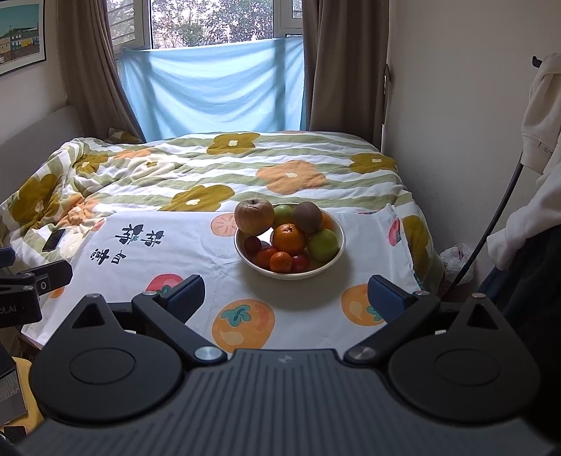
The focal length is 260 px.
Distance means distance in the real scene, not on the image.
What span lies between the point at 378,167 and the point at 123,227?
99.9 cm

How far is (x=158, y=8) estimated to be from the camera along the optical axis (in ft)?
3.88

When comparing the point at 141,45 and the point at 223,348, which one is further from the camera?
the point at 141,45

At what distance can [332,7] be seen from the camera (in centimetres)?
109.7

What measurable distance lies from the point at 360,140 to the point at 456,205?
732 millimetres

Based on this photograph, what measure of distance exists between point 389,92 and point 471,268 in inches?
43.23

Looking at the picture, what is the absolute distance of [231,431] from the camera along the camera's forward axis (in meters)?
0.03

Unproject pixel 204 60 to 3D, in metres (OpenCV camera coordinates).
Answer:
(-0.517, -1.006, 1.432)

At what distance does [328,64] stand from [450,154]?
34.63 inches

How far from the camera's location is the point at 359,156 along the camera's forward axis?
3.988 ft

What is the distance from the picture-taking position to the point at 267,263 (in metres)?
0.42

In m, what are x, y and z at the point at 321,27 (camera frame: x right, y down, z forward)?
(0.210, -1.044, 1.172)

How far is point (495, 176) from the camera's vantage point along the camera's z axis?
619mm

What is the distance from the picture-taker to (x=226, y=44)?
54.50 inches

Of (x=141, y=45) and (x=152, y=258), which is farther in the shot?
(x=141, y=45)

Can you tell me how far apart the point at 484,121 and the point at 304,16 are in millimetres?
1143

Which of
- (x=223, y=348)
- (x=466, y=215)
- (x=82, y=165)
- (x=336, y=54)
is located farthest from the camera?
(x=336, y=54)

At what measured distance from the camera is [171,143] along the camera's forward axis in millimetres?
1363

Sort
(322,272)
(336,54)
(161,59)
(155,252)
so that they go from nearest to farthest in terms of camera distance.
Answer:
(322,272) < (155,252) < (336,54) < (161,59)

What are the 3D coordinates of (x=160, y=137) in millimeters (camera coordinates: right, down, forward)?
(-899, -573, 1706)

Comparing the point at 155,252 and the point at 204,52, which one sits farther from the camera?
the point at 204,52

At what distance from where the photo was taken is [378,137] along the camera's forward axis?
5.015ft

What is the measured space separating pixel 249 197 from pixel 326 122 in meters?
0.91
